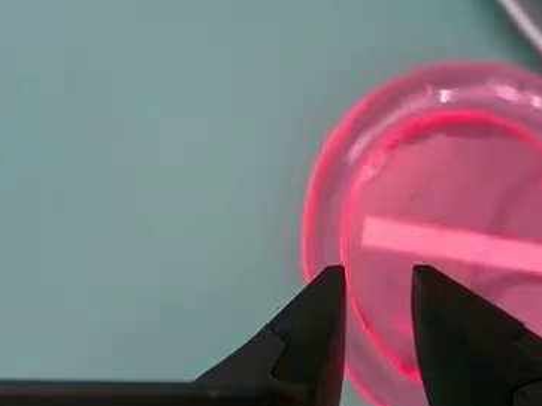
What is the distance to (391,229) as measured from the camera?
193 millimetres

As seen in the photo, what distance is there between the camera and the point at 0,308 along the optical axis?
179 millimetres

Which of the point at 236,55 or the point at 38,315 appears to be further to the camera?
the point at 236,55

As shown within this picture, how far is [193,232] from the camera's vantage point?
0.189 meters

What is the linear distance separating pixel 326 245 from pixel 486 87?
102 mm

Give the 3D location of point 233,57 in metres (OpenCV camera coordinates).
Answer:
(-0.015, -0.060, 0.204)

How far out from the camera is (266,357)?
0.211 feet

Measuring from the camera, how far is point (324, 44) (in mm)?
209

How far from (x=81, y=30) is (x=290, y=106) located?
0.087 meters

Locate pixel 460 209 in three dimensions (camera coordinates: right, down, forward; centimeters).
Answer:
(8.1, 0.3, 19.7)

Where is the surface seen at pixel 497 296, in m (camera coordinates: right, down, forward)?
(0.095, 0.039, 0.191)

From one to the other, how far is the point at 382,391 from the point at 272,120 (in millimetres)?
116

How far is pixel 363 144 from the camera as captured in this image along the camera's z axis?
0.652 ft

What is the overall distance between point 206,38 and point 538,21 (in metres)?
0.146

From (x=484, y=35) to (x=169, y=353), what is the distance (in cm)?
19.5

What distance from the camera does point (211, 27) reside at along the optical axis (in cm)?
20.5

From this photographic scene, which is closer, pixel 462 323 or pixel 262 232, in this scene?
pixel 462 323

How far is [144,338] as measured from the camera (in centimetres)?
18.1

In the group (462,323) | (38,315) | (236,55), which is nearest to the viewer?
(462,323)

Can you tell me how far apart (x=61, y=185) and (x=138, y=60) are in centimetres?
5.7

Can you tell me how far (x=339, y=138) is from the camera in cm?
19.9

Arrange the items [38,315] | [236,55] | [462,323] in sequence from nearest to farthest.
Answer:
1. [462,323]
2. [38,315]
3. [236,55]

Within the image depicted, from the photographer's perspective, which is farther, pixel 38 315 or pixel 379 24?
pixel 379 24
